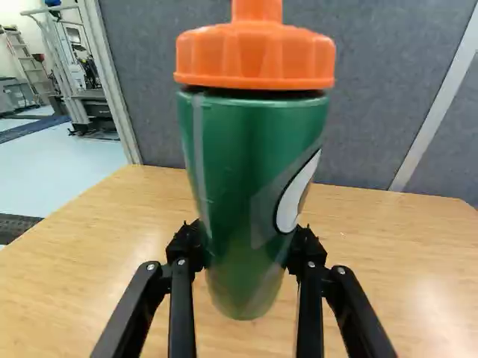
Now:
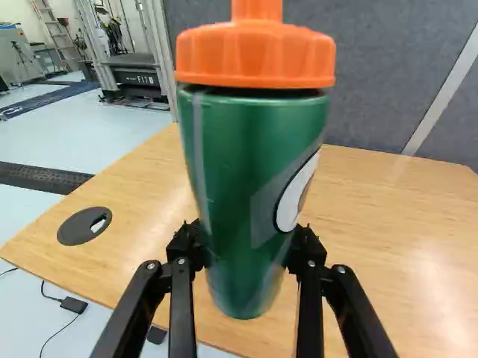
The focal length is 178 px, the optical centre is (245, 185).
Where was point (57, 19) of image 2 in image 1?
[31, 55]
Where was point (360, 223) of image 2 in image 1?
hidden
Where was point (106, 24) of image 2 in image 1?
[83, 60]
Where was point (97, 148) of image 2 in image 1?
[58, 186]
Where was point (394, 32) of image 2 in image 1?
[369, 63]
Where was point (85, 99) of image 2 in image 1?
[54, 133]
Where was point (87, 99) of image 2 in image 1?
[55, 133]
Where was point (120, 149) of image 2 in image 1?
[84, 186]
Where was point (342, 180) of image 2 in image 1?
[331, 233]
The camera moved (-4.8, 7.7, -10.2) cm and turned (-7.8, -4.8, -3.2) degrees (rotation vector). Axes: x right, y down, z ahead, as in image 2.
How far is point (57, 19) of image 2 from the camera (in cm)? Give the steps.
Same point in image 1: (31, 55)
Lens distortion: too large to triangulate
Depth: about 421.8 cm
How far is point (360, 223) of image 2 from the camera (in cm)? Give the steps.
Same point in image 1: hidden, so can't triangulate
Depth: about 36.8 cm
